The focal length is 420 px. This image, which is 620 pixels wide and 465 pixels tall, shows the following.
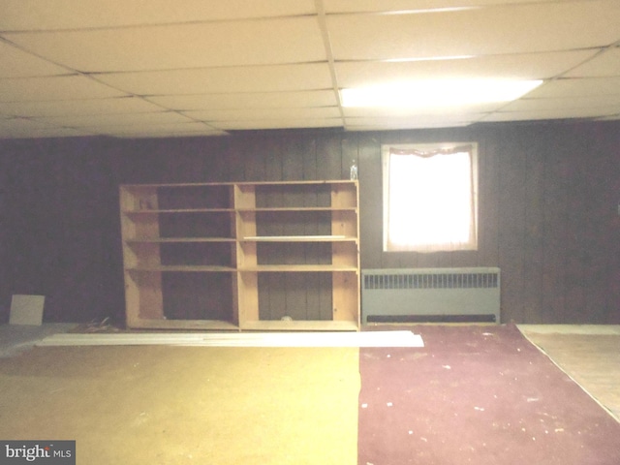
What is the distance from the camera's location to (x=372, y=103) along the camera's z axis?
10.4 feet

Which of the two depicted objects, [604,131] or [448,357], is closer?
[448,357]

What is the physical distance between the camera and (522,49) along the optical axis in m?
1.98

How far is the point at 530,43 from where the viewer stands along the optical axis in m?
1.89

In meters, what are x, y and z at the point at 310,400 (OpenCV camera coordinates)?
(0.00, 1.17, 2.95)

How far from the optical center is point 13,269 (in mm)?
4973

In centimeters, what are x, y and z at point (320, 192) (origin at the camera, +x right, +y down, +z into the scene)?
(11, -43, 458)

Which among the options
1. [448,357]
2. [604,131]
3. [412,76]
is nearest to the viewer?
[412,76]

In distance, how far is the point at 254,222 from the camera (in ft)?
15.2

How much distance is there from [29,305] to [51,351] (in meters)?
1.22

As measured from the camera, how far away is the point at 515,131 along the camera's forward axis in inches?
173

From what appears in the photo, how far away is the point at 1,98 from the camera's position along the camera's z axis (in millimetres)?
2695

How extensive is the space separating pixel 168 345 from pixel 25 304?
210cm

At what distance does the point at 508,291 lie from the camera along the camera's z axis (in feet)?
14.9

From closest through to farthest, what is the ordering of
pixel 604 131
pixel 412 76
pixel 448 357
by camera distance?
pixel 412 76 < pixel 448 357 < pixel 604 131

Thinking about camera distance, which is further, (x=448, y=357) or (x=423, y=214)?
(x=423, y=214)

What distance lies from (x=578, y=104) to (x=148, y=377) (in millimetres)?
4010

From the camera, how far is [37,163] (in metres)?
4.84

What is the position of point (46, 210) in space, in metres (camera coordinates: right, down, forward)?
(-3.04, -0.25, 4.88)

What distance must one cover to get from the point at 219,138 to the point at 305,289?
6.24 feet

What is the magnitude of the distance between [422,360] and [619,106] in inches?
103

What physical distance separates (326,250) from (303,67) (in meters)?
2.65

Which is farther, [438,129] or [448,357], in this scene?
[438,129]
